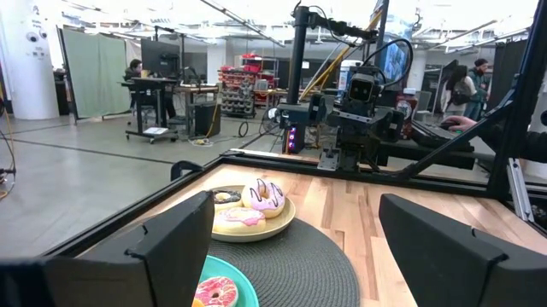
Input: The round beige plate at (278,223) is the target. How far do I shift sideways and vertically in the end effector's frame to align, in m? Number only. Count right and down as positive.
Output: -0.008, 0.182
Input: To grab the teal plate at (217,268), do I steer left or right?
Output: left
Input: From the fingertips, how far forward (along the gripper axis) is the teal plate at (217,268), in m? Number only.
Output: 0.157
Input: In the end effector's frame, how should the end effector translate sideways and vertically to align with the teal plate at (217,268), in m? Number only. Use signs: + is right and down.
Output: -0.078, 0.174
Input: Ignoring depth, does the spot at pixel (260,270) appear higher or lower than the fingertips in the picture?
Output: lower
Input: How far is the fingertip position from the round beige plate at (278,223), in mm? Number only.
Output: 318
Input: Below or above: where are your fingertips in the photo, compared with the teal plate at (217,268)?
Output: above
